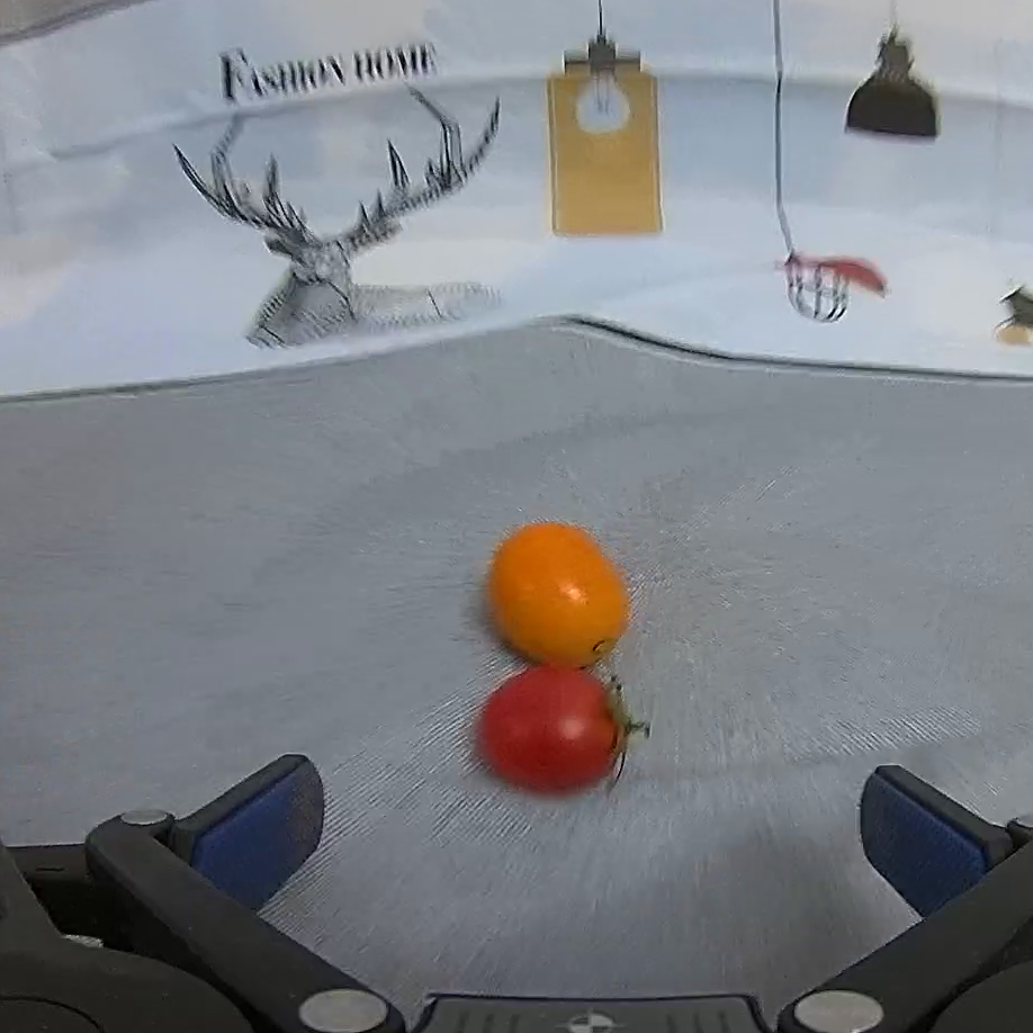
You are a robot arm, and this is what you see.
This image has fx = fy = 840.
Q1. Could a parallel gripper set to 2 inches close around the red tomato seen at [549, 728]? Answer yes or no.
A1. yes

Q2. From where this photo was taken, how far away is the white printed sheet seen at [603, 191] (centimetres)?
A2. Somewhere near 43.6 centimetres.

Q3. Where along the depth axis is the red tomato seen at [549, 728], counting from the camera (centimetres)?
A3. Roughly 19.0 centimetres.

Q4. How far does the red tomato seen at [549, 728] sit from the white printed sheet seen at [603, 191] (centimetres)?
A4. ~34.8 centimetres

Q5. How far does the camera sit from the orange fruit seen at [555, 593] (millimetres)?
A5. 217 millimetres or so.

